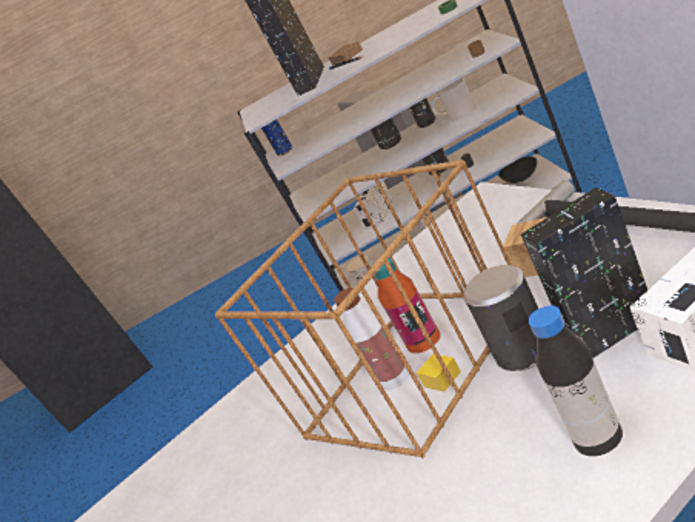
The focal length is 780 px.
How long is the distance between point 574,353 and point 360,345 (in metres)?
0.338

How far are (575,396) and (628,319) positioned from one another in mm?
192

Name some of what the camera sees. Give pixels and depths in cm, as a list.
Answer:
- block [437, 374]: 93.2 cm
- bottle [574, 384]: 69.6 cm
- box [589, 268]: 81.5 cm

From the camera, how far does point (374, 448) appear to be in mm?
908

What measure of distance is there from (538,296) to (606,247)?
0.686ft

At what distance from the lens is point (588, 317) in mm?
836

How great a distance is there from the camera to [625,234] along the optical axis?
813 millimetres

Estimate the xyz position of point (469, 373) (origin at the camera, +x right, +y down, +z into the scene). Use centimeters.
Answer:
(15.0, 13.7, 93.2)

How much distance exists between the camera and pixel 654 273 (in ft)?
3.056

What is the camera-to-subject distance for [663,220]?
0.979 m

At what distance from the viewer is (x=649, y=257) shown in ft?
3.155

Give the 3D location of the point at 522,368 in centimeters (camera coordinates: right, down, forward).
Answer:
(20.6, 12.7, 89.5)

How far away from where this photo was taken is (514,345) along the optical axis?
2.883 ft

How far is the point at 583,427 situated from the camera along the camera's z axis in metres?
0.722

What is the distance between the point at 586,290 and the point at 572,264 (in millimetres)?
38
